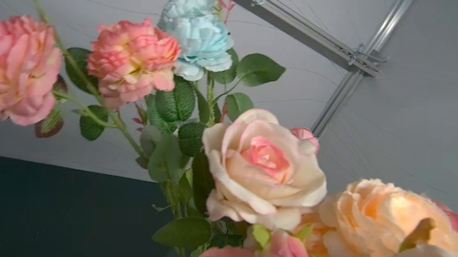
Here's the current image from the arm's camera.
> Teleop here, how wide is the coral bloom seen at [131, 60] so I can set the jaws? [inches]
~2.9 inches
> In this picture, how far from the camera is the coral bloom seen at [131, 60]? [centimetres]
~22.4 centimetres
